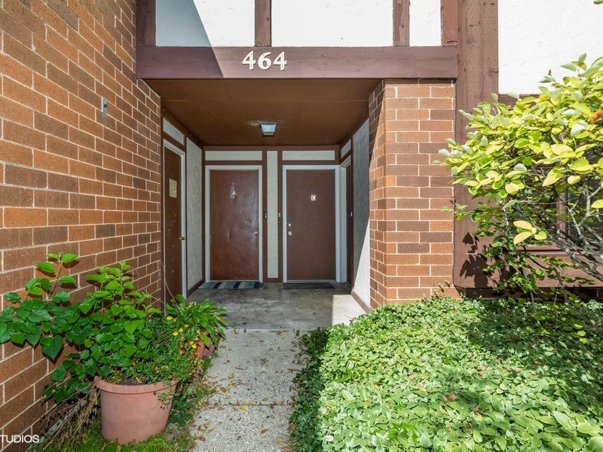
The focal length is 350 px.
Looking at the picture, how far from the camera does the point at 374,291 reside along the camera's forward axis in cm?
364

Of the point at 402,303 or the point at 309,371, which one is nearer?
the point at 309,371

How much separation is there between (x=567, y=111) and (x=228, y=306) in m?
3.76

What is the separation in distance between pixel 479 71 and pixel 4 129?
350 centimetres

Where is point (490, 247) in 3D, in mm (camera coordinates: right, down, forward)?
(1636, 187, 3088)

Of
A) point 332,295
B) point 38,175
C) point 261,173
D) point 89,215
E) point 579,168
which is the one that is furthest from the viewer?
point 261,173

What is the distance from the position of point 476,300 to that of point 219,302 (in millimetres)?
2990

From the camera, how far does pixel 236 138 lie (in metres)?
5.72

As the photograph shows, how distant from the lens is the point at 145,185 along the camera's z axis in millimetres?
3254

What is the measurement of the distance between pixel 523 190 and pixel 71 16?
9.52 ft

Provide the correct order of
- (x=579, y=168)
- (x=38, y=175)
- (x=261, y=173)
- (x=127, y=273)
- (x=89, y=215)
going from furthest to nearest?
(x=261, y=173)
(x=127, y=273)
(x=89, y=215)
(x=38, y=175)
(x=579, y=168)

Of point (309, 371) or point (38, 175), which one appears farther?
point (309, 371)

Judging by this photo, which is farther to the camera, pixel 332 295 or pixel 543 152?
pixel 332 295

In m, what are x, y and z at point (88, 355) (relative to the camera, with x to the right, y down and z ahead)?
(-1.22, 0.74, 1.93)

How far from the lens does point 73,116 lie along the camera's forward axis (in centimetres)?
216

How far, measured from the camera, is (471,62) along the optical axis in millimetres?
3145

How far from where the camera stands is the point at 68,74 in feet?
6.93

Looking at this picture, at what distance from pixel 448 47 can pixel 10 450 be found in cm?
417

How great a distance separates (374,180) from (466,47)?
141 centimetres

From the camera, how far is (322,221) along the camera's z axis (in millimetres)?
6389

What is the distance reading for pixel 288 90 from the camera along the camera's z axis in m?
3.51

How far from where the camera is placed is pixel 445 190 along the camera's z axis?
322 centimetres

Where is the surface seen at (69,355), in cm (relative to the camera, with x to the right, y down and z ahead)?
(-134, 75, 195)
